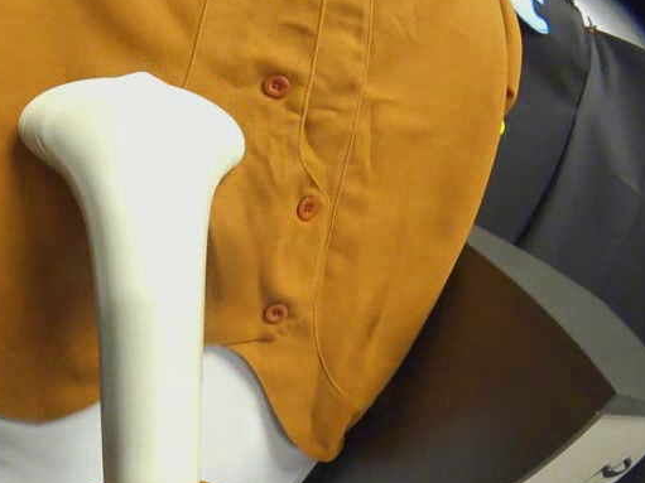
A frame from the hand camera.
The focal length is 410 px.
What's the depth to the spot at <19, 267> in metres? Answer in a sentence.
The distance between the lens and the spot at <19, 267> is 0.193 meters.
Tell me the distance from the camera to the garment steamer seen at <147, 322>. (in metres) Answer in a sentence.
The garment steamer seen at <147, 322> sits 0.106 meters from the camera.
Estimate the distance that separates the shirt seen at <13, 238> and the spot at <289, 418>. (in metres) Answer in a sentence.
Taking depth into account, the shirt seen at <13, 238> and the spot at <289, 418> are 0.251 meters apart.
